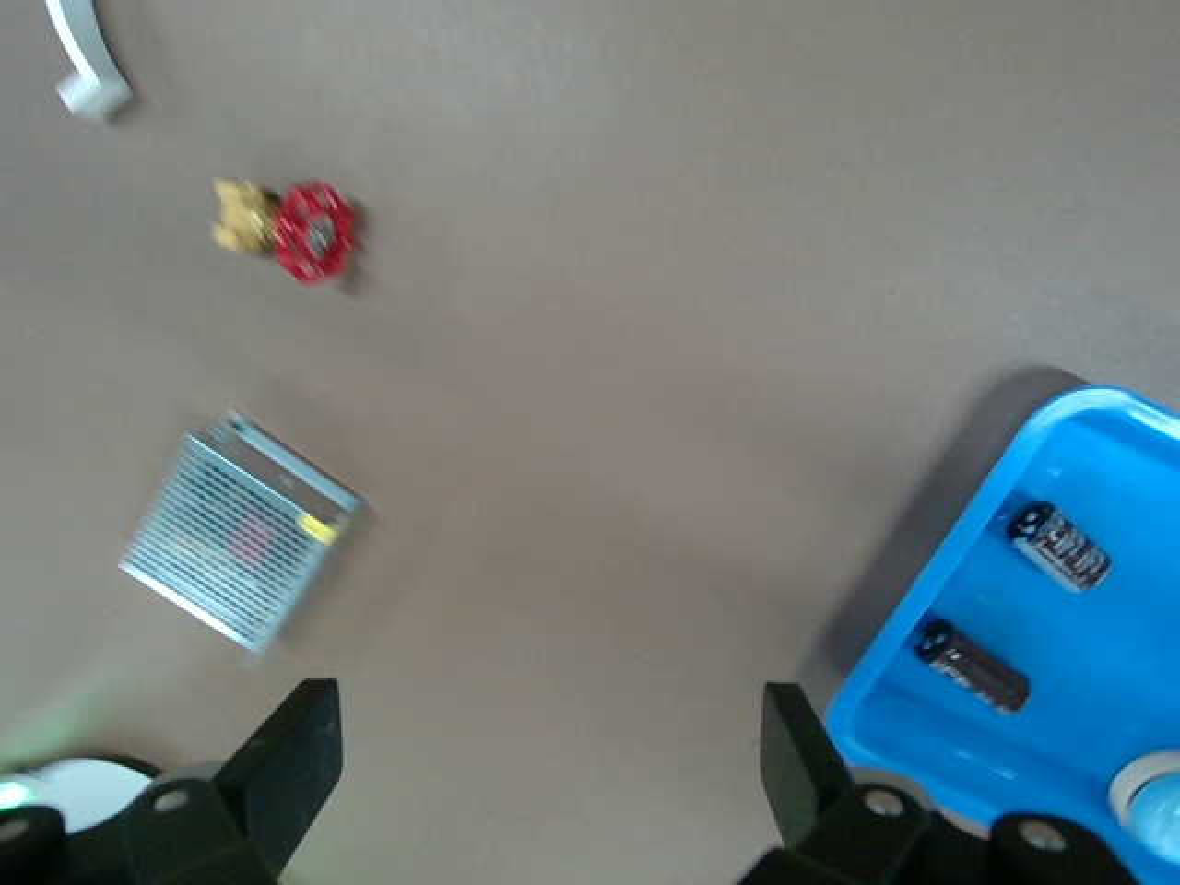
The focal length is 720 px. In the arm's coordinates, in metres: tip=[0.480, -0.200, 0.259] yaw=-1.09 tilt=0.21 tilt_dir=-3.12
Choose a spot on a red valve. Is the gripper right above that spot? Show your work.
Red valve: at (314, 220)
Where the gripper would land: (619, 432)
Gap right in the image ≈ -0.152 m
Gap up in the image ≈ 0.122 m
Image right, in the arm's axes = (cos(yaw), sin(yaw)) = (cos(-1.09), sin(-1.09)) = (0.462, -0.887)
Image up, in the arm's axes = (-sin(yaw), cos(yaw)) = (0.887, 0.462)
Move = gap right × image right + gap up × image up = -0.152 × (0.462, -0.887) + 0.122 × (0.887, 0.462) = (0.038, 0.191) m
Goal = tip + move = (0.480, -0.200) + (0.038, 0.191) = (0.518, -0.009) m
Length of the move = √(0.038² + 0.191²) = 0.195 m
Lined up (within 0.02 m)? 0.195 ≥ 0.02, so no
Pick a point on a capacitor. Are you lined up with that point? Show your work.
Capacitor: at (1059, 548)
Where the gripper would land: (619, 432)
Gap right in the image ≈ 0.239 m
Gap up in the image ≈ -0.056 m
Image right, in the arm's axes = (cos(yaw), sin(yaw)) = (cos(-1.09), sin(-1.09)) = (0.462, -0.887)
Image up, in the arm's axes = (-sin(yaw), cos(yaw)) = (0.887, 0.462)
Move = gap right × image right + gap up × image up = 0.239 × (0.462, -0.887) + (-0.056) × (0.887, 0.462) = (0.061, -0.238) m
Goal = tip + move = (0.480, -0.200) + (0.061, -0.238) = (0.541, -0.438) m
Length of the move = √(0.061² + (-0.238)²) = 0.246 m
Lined up (within 0.02 m)? 0.246 ≥ 0.02, so no
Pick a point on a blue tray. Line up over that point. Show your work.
Blue tray: at (1096, 452)
Where the gripper would land: (619, 432)
Gap right in the image ≈ 0.266 m
Gap up in the image ≈ -0.010 m
Image right, in the arm's axes = (cos(yaw), sin(yaw)) = (cos(-1.09), sin(-1.09)) = (0.462, -0.887)
Image up, in the arm's axes = (-sin(yaw), cos(yaw)) = (0.887, 0.462)
Move = gap right × image right + gap up × image up = 0.266 × (0.462, -0.887) + (-0.010) × (0.887, 0.462) = (0.114, -0.241) m
Goal = tip + move = (0.480, -0.200) + (0.114, -0.241) = (0.594, -0.441) m
Length of the move = √(0.114² + (-0.241)²) = 0.267 m
Lined up before the move (within 0.02 m)? 0.267 ≥ 0.02, so no
